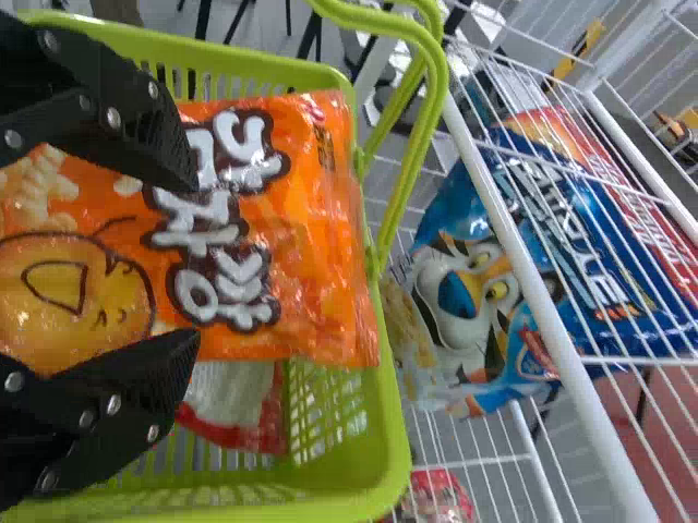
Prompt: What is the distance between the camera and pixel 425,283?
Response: It's roughly 46.5 cm from the lens.

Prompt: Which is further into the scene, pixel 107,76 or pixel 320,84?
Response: Pixel 320,84 is farther.

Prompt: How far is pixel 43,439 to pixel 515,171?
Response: My estimate is 41.4 cm.

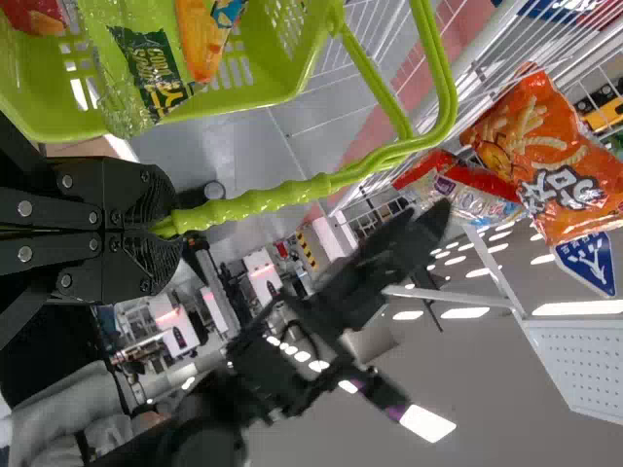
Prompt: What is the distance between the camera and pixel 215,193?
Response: It's roughly 267.0 cm from the lens.

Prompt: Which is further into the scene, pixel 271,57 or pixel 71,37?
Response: Pixel 271,57 is farther.

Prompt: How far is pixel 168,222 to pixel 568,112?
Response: My estimate is 51.1 cm.

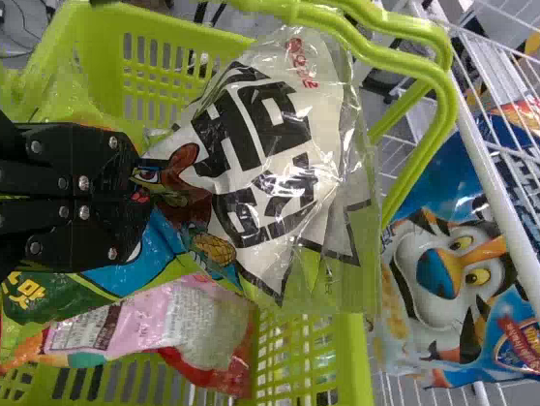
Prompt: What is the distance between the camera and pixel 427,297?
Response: It's roughly 40.1 cm from the lens.

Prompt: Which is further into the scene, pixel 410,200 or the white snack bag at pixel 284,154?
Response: Pixel 410,200 is farther.

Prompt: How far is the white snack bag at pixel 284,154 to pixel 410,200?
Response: My estimate is 34.6 cm.

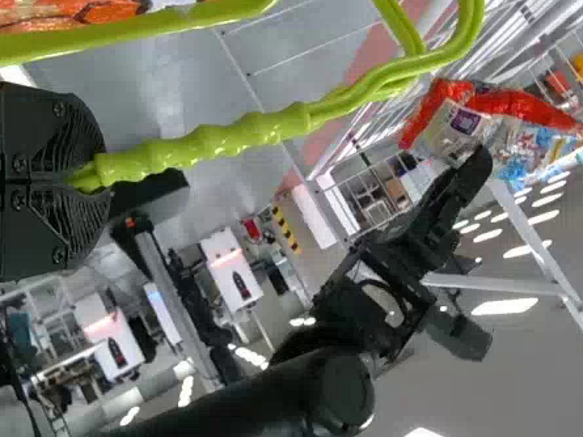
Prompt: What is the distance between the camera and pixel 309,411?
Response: It's roughly 40.7 cm from the lens.

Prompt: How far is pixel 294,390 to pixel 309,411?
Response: My estimate is 1.9 cm.

